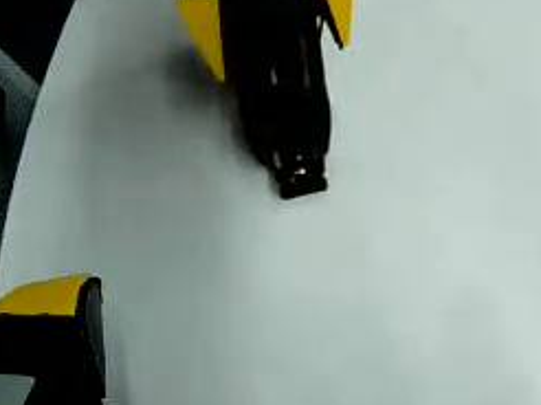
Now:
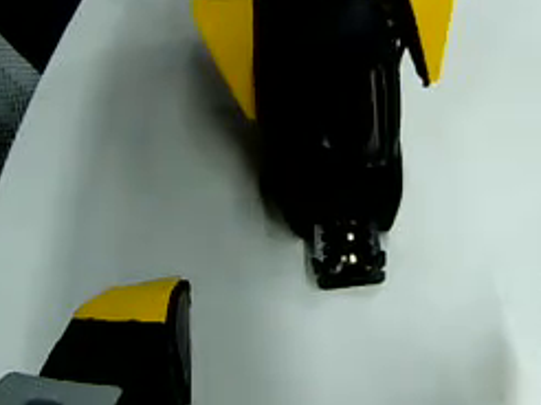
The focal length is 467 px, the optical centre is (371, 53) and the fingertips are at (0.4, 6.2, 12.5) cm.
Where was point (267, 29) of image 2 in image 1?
[227, 17]
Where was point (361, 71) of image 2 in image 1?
[295, 38]
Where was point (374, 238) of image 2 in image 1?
[317, 158]
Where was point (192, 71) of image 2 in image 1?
[170, 60]
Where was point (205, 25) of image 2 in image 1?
[187, 16]
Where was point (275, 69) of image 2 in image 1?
[239, 36]
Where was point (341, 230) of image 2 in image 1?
[292, 152]
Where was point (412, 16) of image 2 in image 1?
out of view
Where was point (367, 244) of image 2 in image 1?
[311, 160]
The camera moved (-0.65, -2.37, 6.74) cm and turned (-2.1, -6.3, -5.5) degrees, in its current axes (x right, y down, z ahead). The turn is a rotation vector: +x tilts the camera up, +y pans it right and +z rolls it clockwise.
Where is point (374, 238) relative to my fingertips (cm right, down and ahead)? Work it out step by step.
In image 1: (317, 158)
Lens distortion: too large to triangulate
Depth by eye ≈ 15.2 cm
Right of the camera ≈ 0.1 cm
Down from the camera ≈ 6.4 cm
From the fingertips = (right, down, depth) - fingertips = (0.1, 6.4, 15.2) - (0.4, 6.2, 12.5) = (-0.3, 0.2, 2.7) cm
If I closed now, would that point be between the fingertips? no
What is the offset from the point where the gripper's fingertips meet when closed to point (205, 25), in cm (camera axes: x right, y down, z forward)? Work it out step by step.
In image 1: (187, 16)
Lens distortion: too large to triangulate
Depth by eye ≈ 14.5 cm
Right of the camera ≈ -5.4 cm
Down from the camera ≈ -0.9 cm
From the fingertips = (right, down, depth) - fingertips = (-5.4, -0.9, 14.5) - (0.4, 6.2, 12.5) = (-5.8, -7.1, 2.0) cm
If I closed now, would that point be between the fingertips? no
